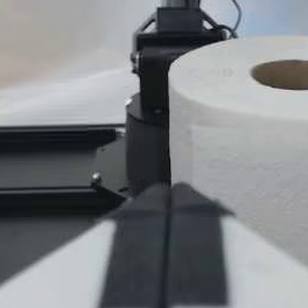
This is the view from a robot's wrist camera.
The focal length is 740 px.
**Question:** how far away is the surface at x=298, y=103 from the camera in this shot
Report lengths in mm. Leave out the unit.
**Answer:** 335

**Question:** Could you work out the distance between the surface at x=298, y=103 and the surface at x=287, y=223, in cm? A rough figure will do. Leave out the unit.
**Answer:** 5

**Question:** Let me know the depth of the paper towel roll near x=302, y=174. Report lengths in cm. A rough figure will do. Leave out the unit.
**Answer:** 33

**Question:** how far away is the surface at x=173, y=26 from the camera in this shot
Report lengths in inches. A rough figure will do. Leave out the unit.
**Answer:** 30

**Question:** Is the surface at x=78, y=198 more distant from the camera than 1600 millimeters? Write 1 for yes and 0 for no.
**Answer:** 0

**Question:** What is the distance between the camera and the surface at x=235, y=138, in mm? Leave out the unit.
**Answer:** 330

